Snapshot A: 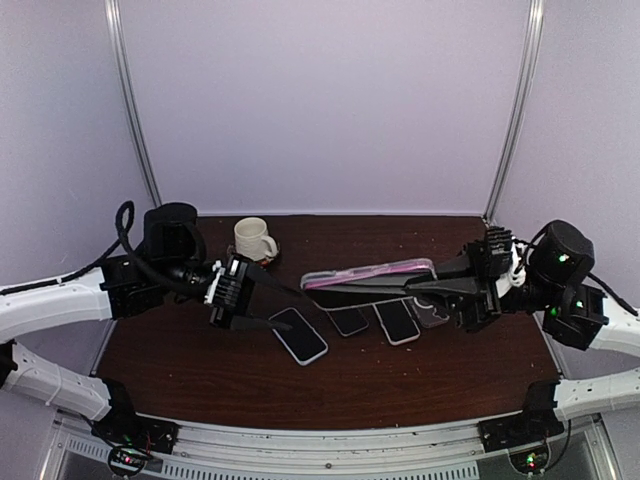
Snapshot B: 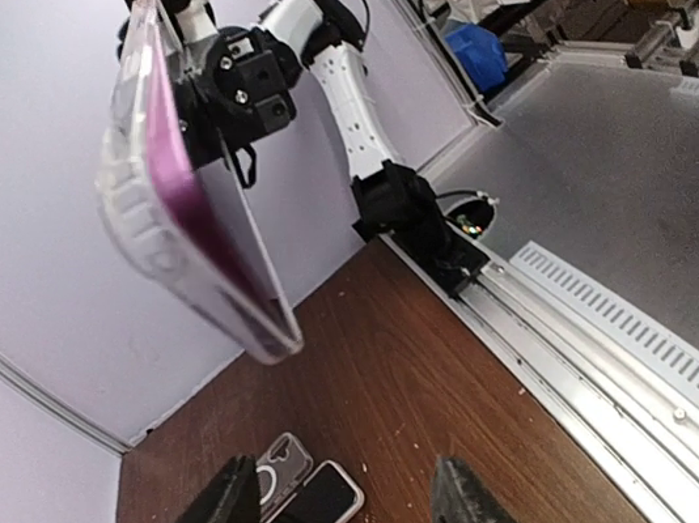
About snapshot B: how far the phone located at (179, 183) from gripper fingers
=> 7.4 cm away.
